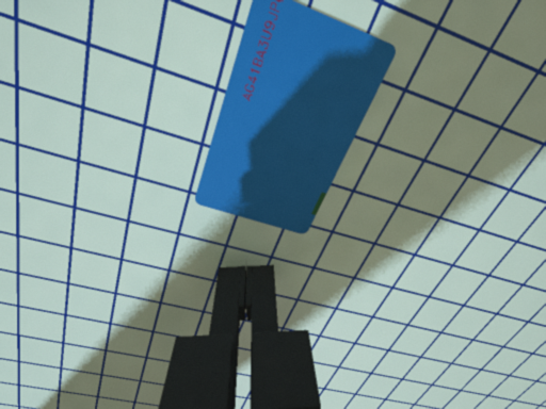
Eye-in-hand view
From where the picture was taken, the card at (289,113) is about 130 millimetres away.
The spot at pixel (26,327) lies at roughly 180 millimetres from the camera.
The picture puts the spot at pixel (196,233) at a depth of 156 millimetres.
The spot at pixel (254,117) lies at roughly 130 millimetres from the camera.
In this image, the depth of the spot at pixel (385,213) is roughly 155 millimetres.
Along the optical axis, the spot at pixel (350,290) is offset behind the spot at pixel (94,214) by 29 millimetres.
